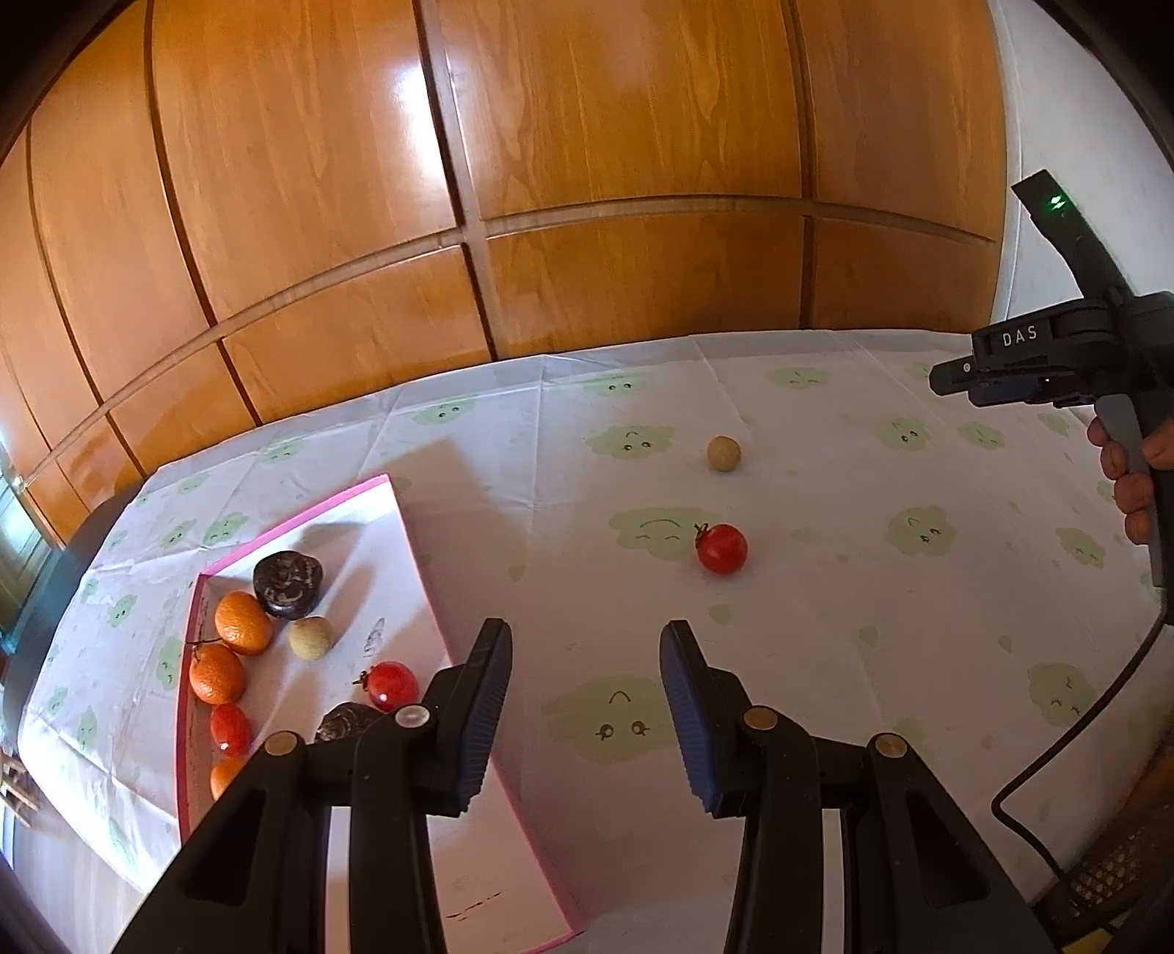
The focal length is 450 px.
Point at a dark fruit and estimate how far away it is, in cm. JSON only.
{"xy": [287, 581], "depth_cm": 24.3}
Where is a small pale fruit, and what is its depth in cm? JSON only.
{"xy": [312, 634], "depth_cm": 21.5}
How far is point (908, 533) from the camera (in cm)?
24.3
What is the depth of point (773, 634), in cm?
21.3
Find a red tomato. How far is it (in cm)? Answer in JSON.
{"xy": [723, 548], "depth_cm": 23.7}
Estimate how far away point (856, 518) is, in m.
0.26
